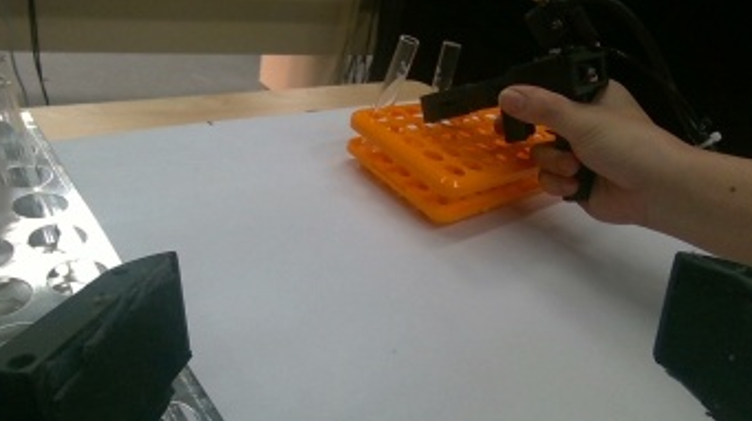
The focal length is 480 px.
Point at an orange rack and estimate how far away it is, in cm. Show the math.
Location: (446, 164)
Opposite edges: (357, 160), (535, 170)
Span in the image = √((535 − 357)² + (170 − 160)²) = 178 px
Real span ≈ 15.0 cm
Distance = focal length × real span ÷ span in the image = 480 × 15.0 ÷ 178 = 40.4 cm
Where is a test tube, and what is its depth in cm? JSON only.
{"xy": [400, 62], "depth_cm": 37.6}
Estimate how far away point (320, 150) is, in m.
0.44
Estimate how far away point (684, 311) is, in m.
0.09
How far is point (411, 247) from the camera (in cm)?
35.5
